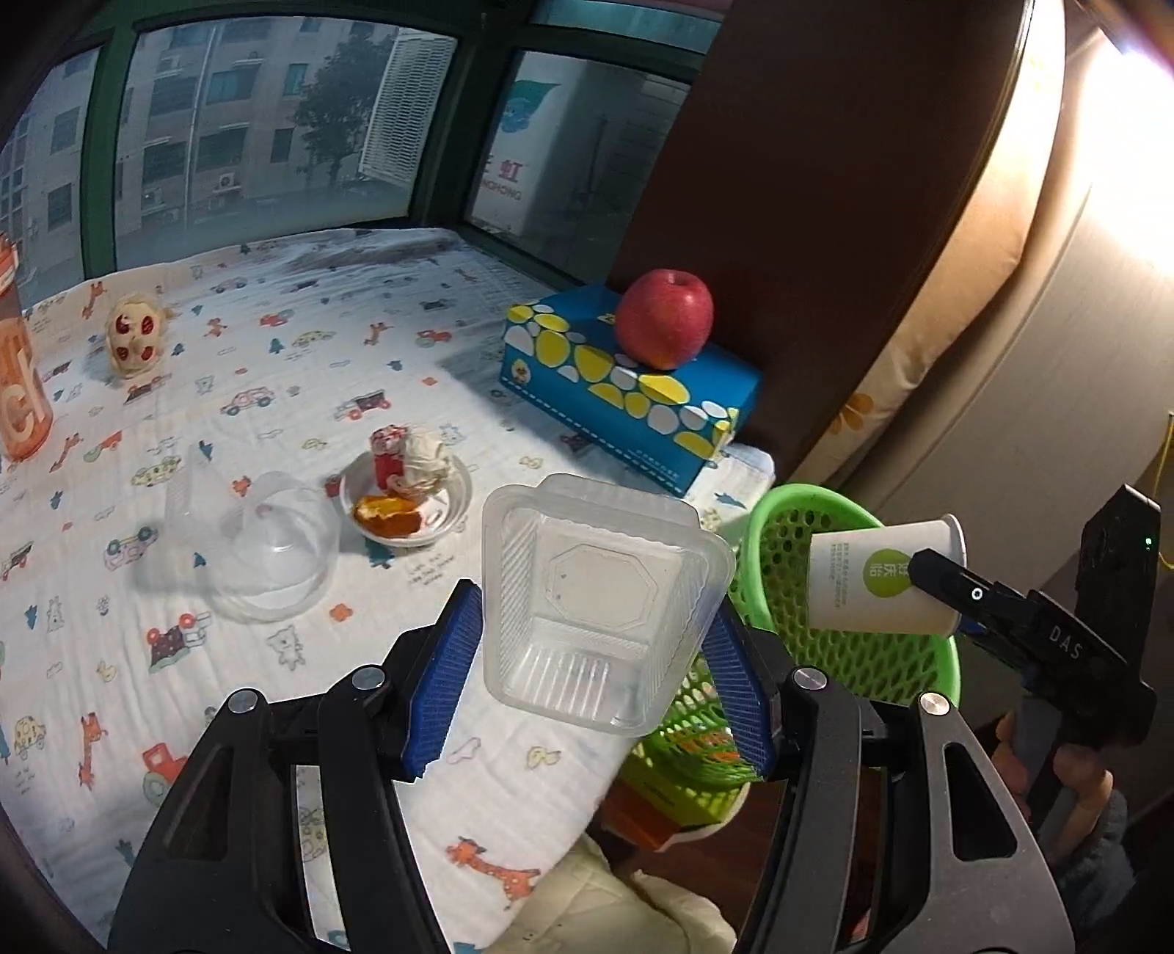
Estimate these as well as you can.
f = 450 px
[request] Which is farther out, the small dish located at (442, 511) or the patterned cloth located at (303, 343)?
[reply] patterned cloth
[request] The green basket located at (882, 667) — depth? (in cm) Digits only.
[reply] 37
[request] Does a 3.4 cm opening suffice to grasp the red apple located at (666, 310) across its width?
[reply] no
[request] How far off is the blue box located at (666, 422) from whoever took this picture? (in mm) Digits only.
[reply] 359
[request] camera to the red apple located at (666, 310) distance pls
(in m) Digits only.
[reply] 0.34
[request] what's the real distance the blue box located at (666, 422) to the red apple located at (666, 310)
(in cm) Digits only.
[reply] 9
